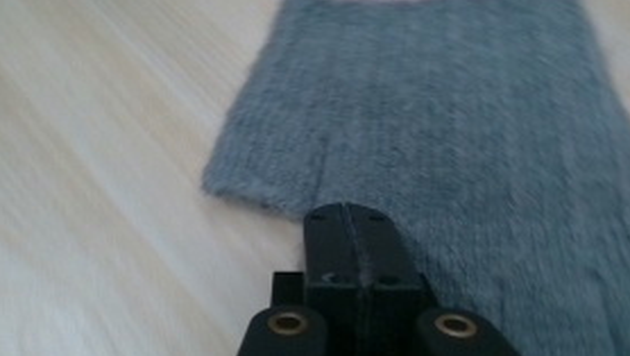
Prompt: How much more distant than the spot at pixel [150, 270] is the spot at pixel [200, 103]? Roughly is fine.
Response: 0.02 meters

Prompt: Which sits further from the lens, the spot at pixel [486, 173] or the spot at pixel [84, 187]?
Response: The spot at pixel [84, 187]

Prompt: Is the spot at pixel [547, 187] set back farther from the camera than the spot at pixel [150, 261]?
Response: Nope

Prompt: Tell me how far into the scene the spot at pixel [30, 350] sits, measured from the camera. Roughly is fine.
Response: 0.11 meters

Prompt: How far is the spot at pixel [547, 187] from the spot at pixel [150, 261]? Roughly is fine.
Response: 0.09 meters

